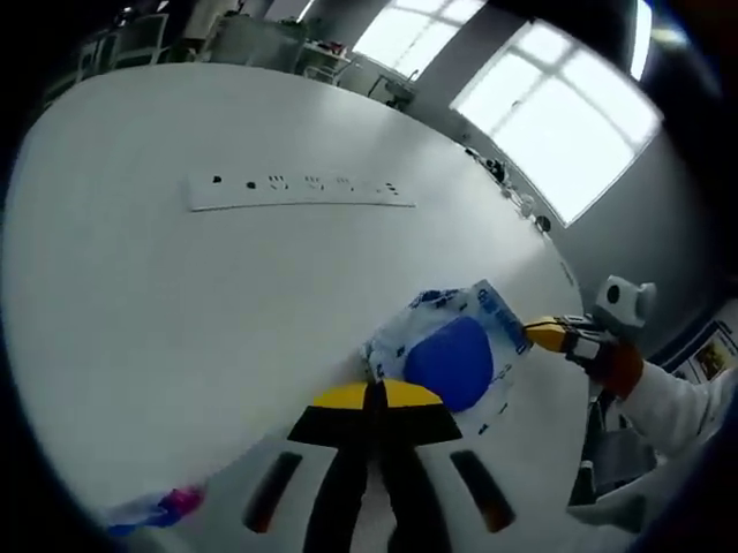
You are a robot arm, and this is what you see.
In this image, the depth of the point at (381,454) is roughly 5 in.
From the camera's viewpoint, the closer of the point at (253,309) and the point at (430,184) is the point at (253,309).
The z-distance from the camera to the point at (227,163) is 7 in.
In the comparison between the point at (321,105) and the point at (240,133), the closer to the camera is the point at (240,133).
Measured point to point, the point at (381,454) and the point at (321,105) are 22 in apart.
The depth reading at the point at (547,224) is 48 in.
